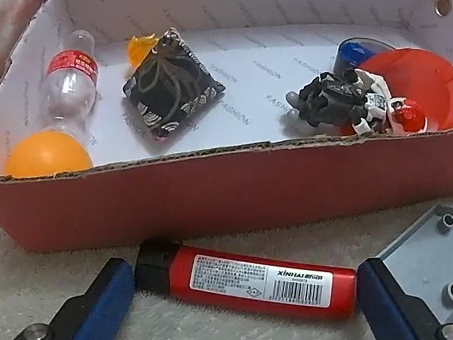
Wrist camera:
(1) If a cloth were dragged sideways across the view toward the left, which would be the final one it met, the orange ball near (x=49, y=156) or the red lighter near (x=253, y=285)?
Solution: The orange ball
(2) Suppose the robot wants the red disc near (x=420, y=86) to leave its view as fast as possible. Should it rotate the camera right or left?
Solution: Left
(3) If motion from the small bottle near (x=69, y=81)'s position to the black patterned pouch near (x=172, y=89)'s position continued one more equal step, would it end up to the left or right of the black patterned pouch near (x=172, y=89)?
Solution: Right
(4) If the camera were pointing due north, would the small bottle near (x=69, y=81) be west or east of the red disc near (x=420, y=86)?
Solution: West
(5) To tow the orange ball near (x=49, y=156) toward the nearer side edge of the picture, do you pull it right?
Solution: No
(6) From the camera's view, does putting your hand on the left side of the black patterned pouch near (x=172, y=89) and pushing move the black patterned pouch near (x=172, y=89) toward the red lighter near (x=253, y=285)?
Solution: Yes
